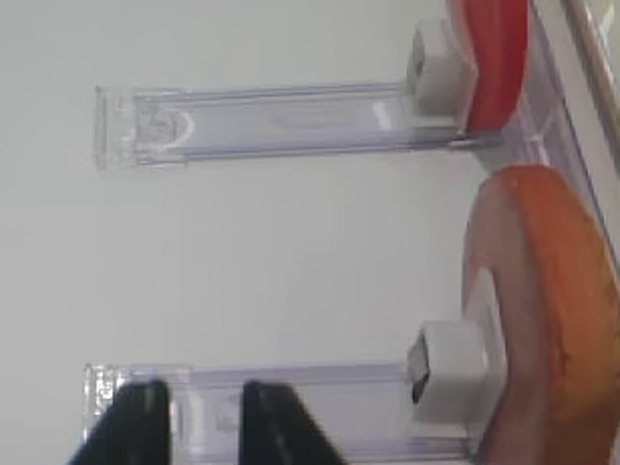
Measured in 3D, the distance from the spot at pixel (149,47) to the spot at pixel (145,335) is 5 in.
Measured in 3D, the distance from the spot at pixel (578,461) to the spot at pixel (266,103) is 7 in.
Measured in 3D, the distance from the spot at pixel (403,117) to the spot at pixel (568,234) is 5 in.
